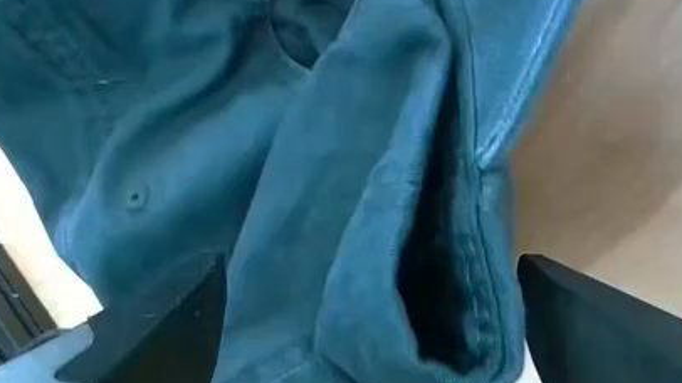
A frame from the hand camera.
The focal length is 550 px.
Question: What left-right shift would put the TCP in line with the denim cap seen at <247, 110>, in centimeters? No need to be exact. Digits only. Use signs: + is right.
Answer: -3

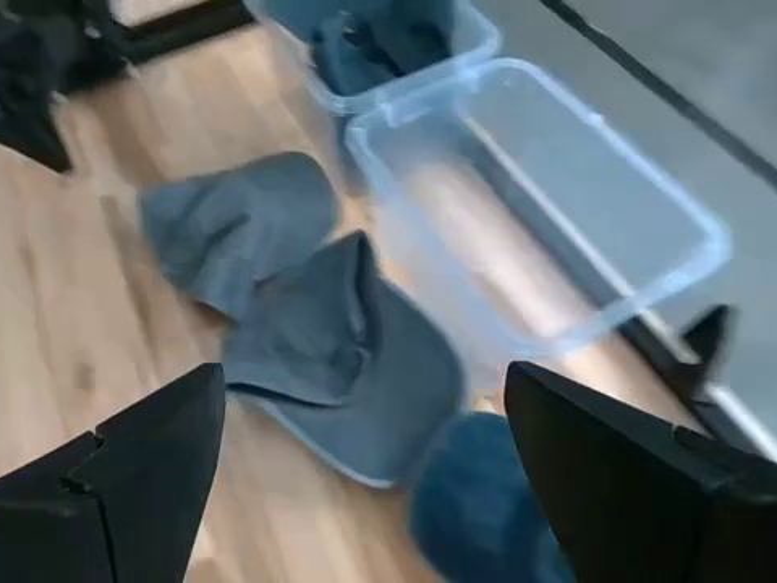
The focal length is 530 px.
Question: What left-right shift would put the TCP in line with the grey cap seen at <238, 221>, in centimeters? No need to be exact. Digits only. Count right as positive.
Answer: -10

